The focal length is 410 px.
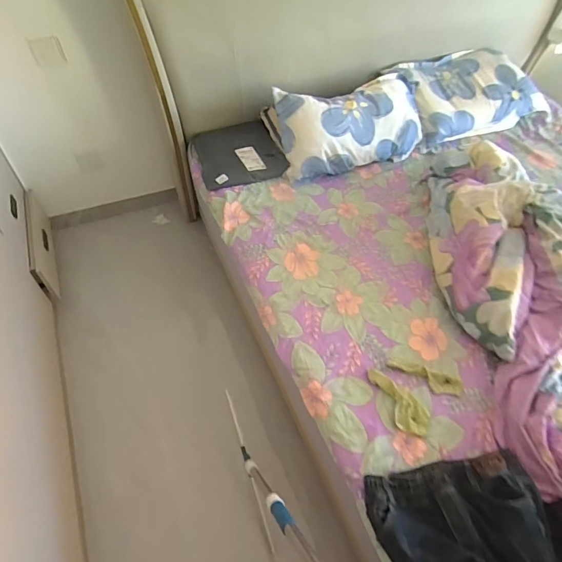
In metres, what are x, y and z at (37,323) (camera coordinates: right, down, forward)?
(-0.819, 0.144, 1.361)

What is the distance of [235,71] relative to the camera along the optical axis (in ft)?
4.757

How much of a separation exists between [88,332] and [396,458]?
1.370 metres

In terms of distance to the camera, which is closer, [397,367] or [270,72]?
[397,367]

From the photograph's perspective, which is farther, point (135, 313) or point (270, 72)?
point (135, 313)

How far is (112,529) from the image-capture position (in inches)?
47.89

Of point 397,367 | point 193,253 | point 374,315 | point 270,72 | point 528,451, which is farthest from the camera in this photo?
point 193,253

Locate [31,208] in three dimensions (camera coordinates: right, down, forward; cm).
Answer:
(-101.2, -29.2, 164.4)

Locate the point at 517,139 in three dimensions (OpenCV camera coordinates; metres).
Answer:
(1.020, -0.610, 1.751)

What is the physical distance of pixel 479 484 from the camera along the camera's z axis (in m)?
0.834

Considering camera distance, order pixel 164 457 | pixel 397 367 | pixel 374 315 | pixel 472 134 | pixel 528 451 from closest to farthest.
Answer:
pixel 528 451 < pixel 397 367 < pixel 374 315 < pixel 164 457 < pixel 472 134

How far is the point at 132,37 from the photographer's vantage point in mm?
1574

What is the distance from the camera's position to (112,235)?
195.8 cm

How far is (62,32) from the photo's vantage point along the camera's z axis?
1.457m

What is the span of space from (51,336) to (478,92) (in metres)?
1.966

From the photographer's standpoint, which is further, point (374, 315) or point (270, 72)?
point (270, 72)

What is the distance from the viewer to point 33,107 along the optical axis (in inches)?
62.05

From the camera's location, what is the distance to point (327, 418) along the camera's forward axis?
98.1 cm

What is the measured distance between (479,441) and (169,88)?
4.763 ft

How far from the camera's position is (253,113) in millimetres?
1576

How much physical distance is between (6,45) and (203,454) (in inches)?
61.12

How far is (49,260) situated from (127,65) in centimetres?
83.7

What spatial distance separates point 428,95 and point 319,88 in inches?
17.62
